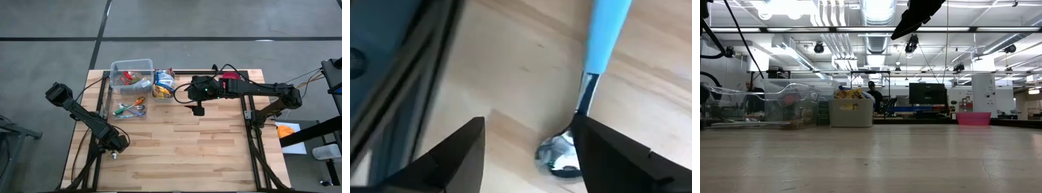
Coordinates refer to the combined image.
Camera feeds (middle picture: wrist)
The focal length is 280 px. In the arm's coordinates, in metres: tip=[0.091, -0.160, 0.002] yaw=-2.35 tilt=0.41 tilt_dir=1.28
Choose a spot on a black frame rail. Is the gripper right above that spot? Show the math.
Black frame rail: pixel (384, 68)
Spot straight below the gripper: (541, 105)
Offset right in the image ~ -0.035 m
Offset up in the image ~ 0.034 m
Image right, in the arm's axes = (cos(yaw), sin(yaw)) = (cos(-2.35), sin(-2.35)) = (-0.703, -0.711)
Image up, in the arm's axes = (-sin(yaw), cos(yaw)) = (0.711, -0.703)
Move = offset right * image right + offset up * image up = -0.035 * (-0.703, -0.711) + 0.034 * (0.711, -0.703) = (0.049, 0.001) m
New position = tip + move = (0.091, -0.160) + (0.049, 0.001) = (0.140, -0.159) m
Distance to move = sqrt(0.049**2 + 0.001**2) = 0.049 m
Lined up (within 0.02 m)? 0.049 >= 0.02, so no
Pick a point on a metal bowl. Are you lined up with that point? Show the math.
Metal bowl: pixel (561, 157)
Spot straight below the gripper: (541, 105)
Offset right in the image ~ 0.013 m
Offset up in the image ~ -0.024 m
Image right, in the arm's axes = (cos(yaw), sin(yaw)) = (cos(-2.35), sin(-2.35)) = (-0.703, -0.711)
Image up, in the arm's axes = (-sin(yaw), cos(yaw)) = (0.711, -0.703)
Move = offset right * image right + offset up * image up = 0.013 * (-0.703, -0.711) + (-0.024) * (0.711, -0.703) = (-0.026, 0.008) m
New position = tip + move = (0.091, -0.160) + (-0.026, 0.008) = (0.065, -0.152) m
Distance to move = sqrt((-0.026)**2 + 0.008**2) = 0.027 m
Lined up (within 0.02 m)? 0.027 >= 0.02, so no
